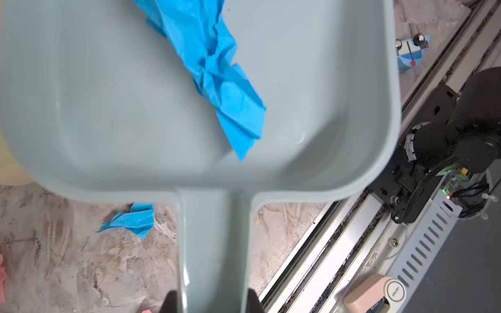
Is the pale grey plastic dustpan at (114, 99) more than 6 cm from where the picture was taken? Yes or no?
Yes.
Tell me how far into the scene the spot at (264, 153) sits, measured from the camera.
11.1 cm.
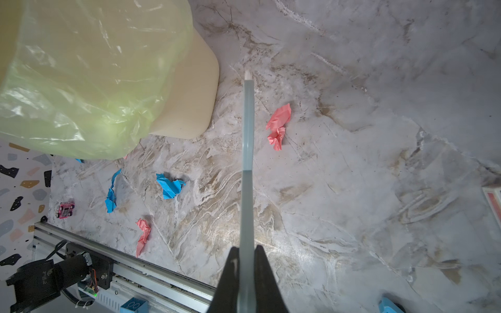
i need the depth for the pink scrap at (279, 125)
30.2 cm.
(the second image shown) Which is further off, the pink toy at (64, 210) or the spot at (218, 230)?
The pink toy at (64, 210).
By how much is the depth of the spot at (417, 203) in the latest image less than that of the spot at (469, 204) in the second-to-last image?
19.9 cm.
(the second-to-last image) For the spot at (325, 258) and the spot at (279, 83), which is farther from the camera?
The spot at (325, 258).
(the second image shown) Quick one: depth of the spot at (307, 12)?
31.2 cm.
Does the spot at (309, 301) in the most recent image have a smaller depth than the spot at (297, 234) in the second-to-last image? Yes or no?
Yes.
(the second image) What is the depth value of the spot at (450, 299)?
22.8 cm.
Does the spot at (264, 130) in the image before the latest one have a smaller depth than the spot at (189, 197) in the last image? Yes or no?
Yes.
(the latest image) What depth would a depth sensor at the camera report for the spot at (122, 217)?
45.5 cm.
